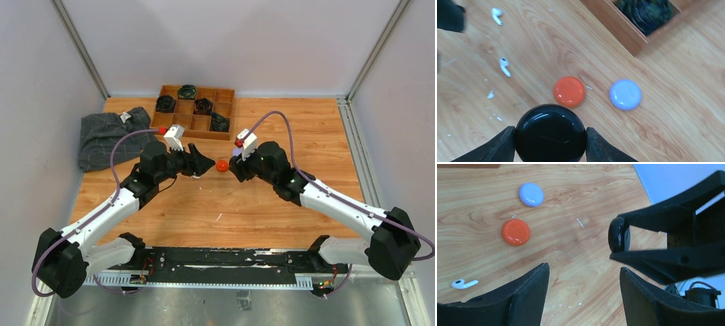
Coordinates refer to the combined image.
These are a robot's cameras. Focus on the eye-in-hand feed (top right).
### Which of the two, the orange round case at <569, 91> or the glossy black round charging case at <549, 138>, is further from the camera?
orange round case

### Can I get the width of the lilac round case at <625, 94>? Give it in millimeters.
50

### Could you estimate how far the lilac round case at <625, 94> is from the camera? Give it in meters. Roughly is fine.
0.32

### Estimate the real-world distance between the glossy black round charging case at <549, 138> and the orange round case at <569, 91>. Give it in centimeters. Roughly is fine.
19

